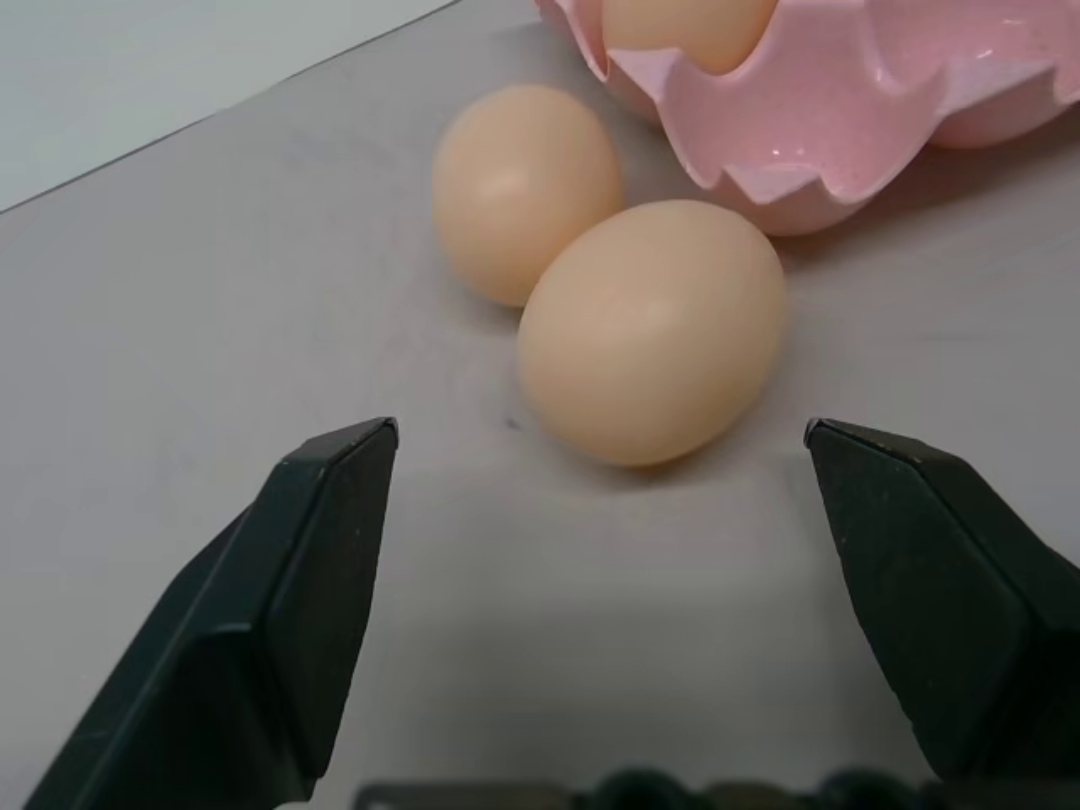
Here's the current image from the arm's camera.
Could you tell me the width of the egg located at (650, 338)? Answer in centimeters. 4.4 cm
